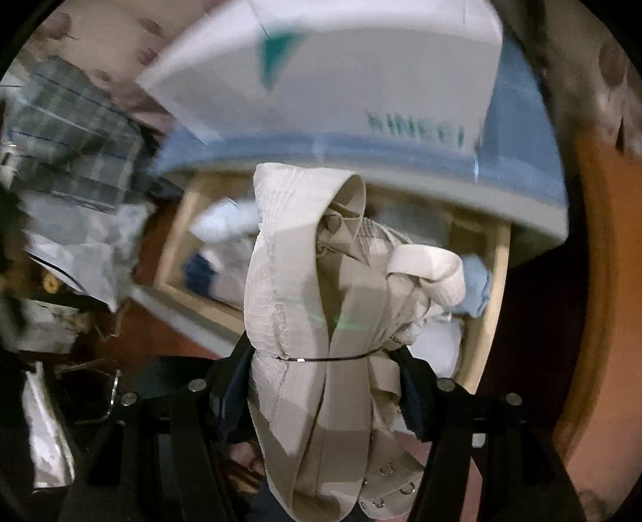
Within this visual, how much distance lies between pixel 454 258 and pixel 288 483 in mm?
106

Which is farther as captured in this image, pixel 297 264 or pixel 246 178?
pixel 246 178

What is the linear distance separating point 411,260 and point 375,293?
1.9 cm

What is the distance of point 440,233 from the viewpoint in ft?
0.96

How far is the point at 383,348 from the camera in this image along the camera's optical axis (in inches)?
3.72

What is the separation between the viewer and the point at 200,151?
0.25 m

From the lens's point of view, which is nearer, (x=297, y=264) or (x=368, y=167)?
(x=297, y=264)

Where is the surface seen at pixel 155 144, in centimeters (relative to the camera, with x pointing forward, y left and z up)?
(76.4, 66.4, 48.0)

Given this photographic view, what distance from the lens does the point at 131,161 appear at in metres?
0.64

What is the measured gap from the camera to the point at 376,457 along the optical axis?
6.8 centimetres

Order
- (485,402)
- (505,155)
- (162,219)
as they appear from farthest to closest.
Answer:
(162,219), (505,155), (485,402)

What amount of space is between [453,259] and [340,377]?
2.38 inches

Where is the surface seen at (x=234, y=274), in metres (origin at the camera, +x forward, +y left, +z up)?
(0.323, 0.117, -0.017)

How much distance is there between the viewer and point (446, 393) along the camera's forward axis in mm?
69

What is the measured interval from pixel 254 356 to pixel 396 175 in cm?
15.5

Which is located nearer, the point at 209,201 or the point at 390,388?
the point at 390,388

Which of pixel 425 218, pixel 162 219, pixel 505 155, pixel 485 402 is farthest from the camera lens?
pixel 162 219

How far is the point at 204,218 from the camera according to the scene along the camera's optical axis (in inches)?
13.76

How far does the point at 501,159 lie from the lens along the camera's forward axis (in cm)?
15.1

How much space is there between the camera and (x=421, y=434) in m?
0.06

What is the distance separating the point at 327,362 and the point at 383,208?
27.6 cm

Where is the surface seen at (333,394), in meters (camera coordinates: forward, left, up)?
(0.076, -0.004, -0.045)

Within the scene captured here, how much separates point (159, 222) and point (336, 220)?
1169 millimetres
